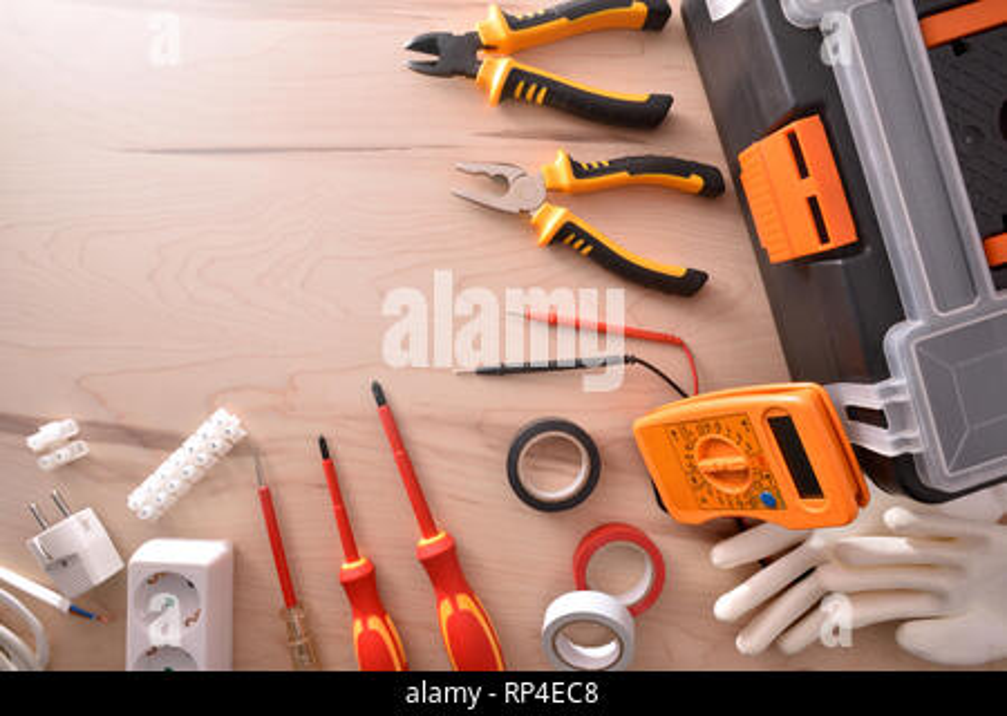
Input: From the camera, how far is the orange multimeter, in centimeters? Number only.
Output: 43.8
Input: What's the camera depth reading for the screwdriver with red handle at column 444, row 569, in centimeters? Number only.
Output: 50.2
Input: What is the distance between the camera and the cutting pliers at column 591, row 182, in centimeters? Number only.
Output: 49.7
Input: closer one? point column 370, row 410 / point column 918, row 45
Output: point column 918, row 45
